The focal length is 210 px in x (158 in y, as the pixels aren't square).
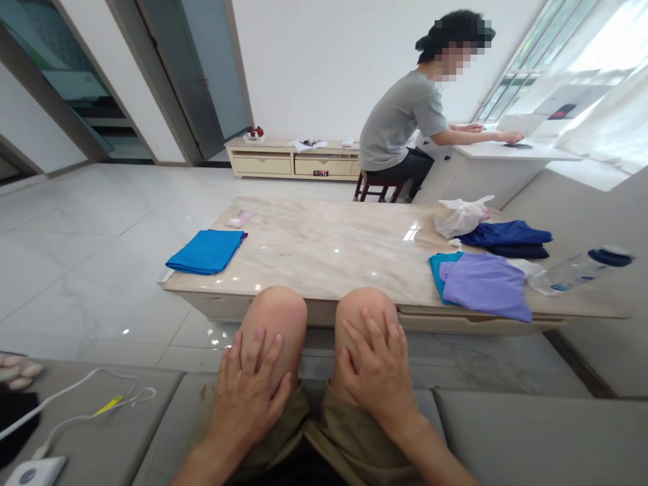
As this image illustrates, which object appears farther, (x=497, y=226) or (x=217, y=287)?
(x=497, y=226)

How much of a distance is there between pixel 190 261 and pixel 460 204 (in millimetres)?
1008

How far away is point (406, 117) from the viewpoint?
1.088 metres

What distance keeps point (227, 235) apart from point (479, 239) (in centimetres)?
95.6

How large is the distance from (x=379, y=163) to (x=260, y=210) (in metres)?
0.819

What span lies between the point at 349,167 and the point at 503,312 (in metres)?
1.990

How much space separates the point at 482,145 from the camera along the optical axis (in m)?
1.141

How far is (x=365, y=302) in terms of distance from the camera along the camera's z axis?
40.9cm

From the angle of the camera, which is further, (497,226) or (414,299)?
(497,226)

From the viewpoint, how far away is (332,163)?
2.072 metres

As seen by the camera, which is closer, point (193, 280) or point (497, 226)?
point (193, 280)

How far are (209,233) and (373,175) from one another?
1.107 metres

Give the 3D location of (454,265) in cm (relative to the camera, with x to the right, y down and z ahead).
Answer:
(40.1, 9.4, 68.6)

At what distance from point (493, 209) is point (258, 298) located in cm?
137.9

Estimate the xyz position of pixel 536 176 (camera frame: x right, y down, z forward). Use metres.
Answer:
(1.043, -0.439, 1.129)

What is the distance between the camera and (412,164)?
1.381 meters

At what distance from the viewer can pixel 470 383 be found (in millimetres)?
838

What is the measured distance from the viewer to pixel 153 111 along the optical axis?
1944 mm

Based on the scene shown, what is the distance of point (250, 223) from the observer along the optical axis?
2.908 feet

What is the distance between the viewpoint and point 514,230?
0.852 meters

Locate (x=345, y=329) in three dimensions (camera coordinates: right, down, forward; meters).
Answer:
(0.036, 0.203, 0.373)
